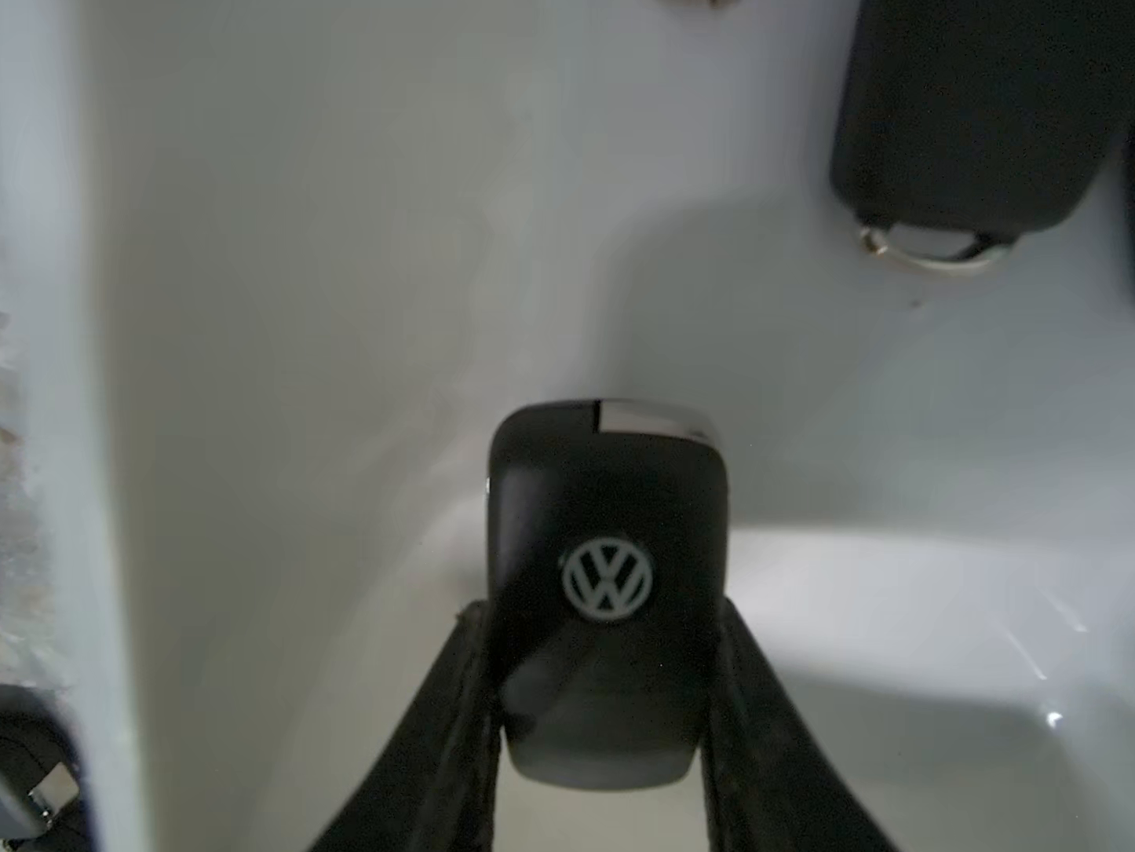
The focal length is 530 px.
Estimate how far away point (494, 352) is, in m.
0.100
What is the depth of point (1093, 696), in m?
0.110
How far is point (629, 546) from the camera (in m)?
0.077
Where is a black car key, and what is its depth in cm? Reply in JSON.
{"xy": [608, 586], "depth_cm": 7.8}
